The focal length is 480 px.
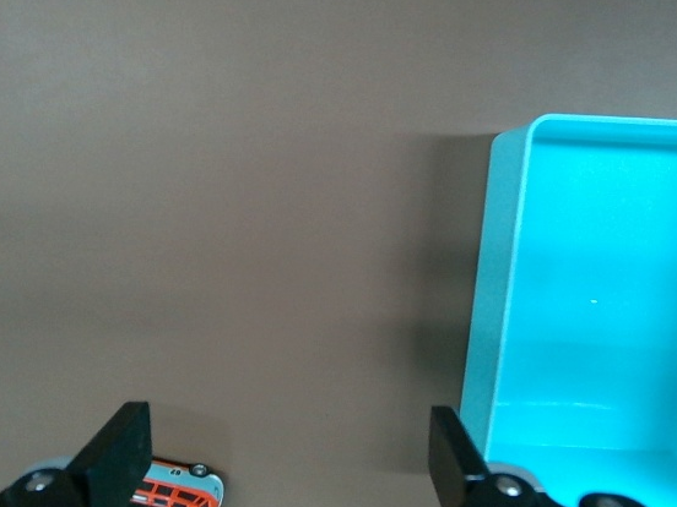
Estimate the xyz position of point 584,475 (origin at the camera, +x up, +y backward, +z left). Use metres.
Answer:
(-0.203, -0.440, -0.224)

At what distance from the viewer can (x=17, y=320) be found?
1.423 feet

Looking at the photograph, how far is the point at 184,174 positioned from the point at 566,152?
0.334 m

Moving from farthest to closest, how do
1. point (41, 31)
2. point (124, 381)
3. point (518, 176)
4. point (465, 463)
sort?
point (124, 381), point (41, 31), point (518, 176), point (465, 463)

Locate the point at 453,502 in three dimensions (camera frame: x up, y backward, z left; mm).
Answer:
(-63, -121, -29)

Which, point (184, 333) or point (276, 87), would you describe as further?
point (184, 333)

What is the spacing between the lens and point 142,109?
397mm

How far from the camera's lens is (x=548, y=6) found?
0.389 metres

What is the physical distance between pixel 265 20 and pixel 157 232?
20.5 centimetres

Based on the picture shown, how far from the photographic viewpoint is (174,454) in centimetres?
46.8

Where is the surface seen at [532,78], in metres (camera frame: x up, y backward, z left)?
(0.148, -0.401, -0.165)

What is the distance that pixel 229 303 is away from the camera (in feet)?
1.428

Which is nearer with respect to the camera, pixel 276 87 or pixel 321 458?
pixel 276 87

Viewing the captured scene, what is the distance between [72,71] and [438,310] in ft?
1.254

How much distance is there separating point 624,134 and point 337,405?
13.36 inches

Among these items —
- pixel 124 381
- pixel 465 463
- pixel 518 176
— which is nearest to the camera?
pixel 465 463

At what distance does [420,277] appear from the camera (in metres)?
0.435

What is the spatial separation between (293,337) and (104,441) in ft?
1.058

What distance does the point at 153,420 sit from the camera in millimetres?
459

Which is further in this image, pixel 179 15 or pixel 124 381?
pixel 124 381

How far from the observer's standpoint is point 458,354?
17.82 inches

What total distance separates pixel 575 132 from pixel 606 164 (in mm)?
68

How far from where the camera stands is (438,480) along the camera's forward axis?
0.457 ft
